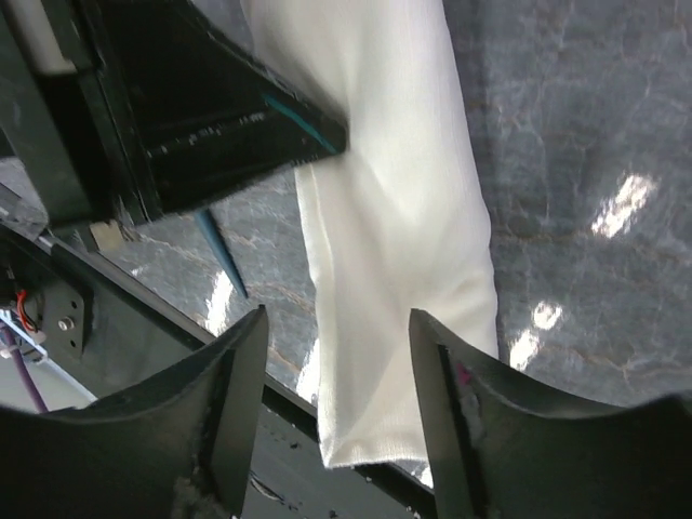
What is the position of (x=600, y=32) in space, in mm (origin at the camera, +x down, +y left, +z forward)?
(-73, -82, 134)

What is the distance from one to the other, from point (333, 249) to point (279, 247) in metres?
0.048

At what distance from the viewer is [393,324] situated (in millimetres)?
190

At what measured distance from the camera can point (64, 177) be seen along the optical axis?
0.105 meters

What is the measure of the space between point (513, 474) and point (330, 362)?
0.127 m

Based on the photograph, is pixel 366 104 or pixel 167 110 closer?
pixel 167 110

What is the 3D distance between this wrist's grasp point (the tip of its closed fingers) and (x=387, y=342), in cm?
5.0

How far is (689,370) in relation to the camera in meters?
0.153

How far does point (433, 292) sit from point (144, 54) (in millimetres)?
131

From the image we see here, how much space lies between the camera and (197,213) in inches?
9.09

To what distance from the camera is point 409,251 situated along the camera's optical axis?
0.176 meters

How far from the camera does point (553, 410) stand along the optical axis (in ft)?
0.209

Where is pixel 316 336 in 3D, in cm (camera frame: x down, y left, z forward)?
(4.1, 1.5, 22.9)

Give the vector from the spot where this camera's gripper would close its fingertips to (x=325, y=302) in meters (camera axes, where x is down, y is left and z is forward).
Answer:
(-0.002, 0.006, 0.038)

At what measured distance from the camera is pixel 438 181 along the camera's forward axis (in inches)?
6.23

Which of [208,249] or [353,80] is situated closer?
[353,80]

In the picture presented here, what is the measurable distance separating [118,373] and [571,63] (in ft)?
1.143

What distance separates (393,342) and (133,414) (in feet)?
0.460

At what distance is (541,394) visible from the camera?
76mm

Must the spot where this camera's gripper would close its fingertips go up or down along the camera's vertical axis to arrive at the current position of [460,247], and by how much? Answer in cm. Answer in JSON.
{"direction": "up", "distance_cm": 2.6}

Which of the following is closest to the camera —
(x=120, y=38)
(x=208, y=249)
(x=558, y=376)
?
(x=120, y=38)

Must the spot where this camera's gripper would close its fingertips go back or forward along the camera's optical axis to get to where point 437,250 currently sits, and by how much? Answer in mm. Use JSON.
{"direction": "forward", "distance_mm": 19}

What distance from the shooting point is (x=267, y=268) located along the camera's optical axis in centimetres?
22.9

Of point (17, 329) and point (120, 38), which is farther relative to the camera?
point (17, 329)

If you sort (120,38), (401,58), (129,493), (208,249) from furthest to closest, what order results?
(208,249) → (401,58) → (120,38) → (129,493)

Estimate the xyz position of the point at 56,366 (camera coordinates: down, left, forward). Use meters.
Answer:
(0.094, 0.255, 0.371)

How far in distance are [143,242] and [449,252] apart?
0.199 metres
